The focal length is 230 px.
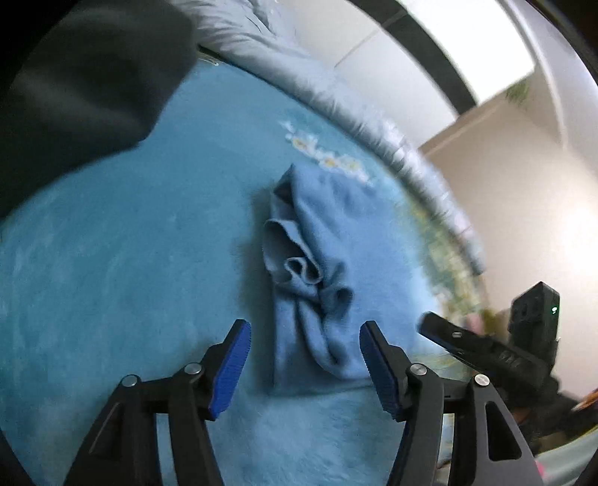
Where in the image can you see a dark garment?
(86, 79)

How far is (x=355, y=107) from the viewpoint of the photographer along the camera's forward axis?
1.678 ft

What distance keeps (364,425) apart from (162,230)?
26.0cm

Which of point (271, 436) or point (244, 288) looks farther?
point (244, 288)

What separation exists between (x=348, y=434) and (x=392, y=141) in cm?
66.8

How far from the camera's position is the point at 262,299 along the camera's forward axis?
0.184 meters

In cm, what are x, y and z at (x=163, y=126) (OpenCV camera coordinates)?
(-15.8, -15.4, 19.3)

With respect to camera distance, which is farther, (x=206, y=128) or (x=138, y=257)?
(x=206, y=128)

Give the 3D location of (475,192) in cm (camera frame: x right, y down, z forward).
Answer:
(221.4, -86.7, 218.9)

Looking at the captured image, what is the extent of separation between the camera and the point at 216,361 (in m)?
0.084

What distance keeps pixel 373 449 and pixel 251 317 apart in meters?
0.197

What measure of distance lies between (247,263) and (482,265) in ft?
3.891

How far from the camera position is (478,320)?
0.465 m

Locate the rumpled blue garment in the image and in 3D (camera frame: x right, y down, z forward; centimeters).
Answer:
(318,269), at (1.2, 0.7, 17.0)

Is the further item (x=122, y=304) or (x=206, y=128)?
(x=206, y=128)

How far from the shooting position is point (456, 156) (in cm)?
257.7

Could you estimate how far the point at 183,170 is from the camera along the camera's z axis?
0.188 meters

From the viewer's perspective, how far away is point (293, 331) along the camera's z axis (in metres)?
0.163

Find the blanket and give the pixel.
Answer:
(123, 262)

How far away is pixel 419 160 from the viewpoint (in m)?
0.647
